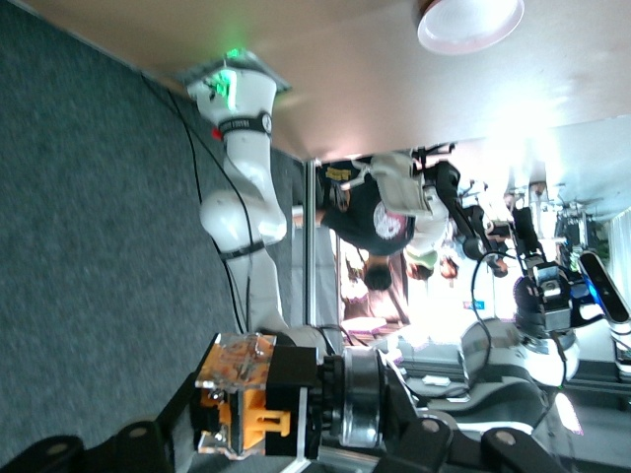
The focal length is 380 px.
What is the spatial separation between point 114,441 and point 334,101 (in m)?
1.08

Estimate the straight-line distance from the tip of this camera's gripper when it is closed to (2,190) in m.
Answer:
0.77

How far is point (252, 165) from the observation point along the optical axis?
2.853 ft

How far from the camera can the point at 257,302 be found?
0.71 meters

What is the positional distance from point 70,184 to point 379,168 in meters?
1.81

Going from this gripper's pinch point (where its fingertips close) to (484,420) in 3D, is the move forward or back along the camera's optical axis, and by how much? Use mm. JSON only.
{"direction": "forward", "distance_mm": 327}

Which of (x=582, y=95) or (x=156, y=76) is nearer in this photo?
(x=156, y=76)

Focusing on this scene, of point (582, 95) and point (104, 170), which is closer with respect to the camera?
point (104, 170)

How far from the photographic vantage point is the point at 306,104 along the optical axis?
109.8 centimetres

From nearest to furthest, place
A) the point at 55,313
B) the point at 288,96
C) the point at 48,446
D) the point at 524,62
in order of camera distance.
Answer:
1. the point at 48,446
2. the point at 55,313
3. the point at 524,62
4. the point at 288,96

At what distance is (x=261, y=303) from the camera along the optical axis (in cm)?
71.7

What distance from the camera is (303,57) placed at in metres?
0.86

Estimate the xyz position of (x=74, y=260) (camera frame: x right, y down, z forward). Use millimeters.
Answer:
(-505, 41, 782)

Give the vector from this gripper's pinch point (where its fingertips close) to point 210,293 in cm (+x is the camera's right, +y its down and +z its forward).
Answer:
(-31.0, 9.3, 96.5)

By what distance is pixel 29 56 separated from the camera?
72.3cm

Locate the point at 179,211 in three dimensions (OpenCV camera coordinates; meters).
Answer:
(-0.378, -0.080, 1.036)

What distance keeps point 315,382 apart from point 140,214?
36.01 inches

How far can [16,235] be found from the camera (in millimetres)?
694

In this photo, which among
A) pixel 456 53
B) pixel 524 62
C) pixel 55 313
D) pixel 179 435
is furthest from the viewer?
pixel 524 62

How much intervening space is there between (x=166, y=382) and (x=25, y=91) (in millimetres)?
713

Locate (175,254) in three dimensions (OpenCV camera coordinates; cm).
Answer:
(-38.1, 3.7, 101.6)

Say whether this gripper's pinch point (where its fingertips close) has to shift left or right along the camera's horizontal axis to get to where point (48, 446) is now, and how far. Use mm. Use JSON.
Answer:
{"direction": "left", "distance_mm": 61}

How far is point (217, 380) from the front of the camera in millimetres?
126

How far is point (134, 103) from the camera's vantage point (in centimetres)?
91.7

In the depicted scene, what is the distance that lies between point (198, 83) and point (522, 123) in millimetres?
1014

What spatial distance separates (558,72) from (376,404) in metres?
1.09

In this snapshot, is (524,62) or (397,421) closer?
(397,421)
